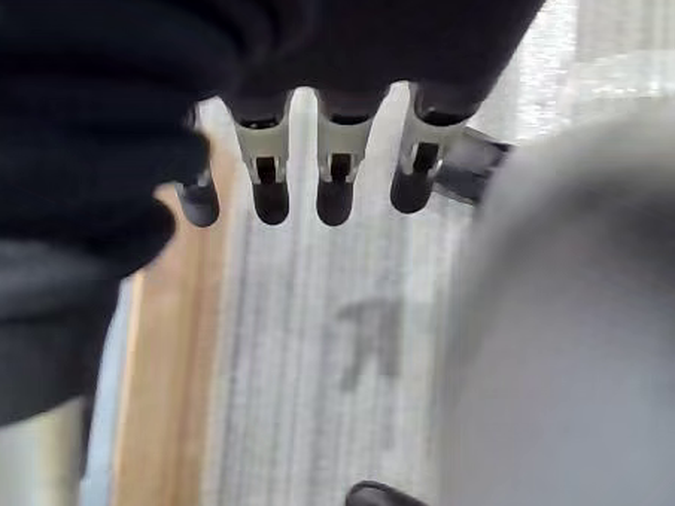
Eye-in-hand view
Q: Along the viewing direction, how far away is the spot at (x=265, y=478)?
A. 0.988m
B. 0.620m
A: B.
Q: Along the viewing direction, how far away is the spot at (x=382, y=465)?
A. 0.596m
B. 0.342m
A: A.
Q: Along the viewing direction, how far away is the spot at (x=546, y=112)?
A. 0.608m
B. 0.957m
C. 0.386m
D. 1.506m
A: A.
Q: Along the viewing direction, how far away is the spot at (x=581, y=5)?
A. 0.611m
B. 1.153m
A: A.
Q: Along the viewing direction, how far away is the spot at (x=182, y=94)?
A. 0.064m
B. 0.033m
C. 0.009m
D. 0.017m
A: A.
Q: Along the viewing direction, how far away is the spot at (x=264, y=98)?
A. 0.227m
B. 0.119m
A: B.
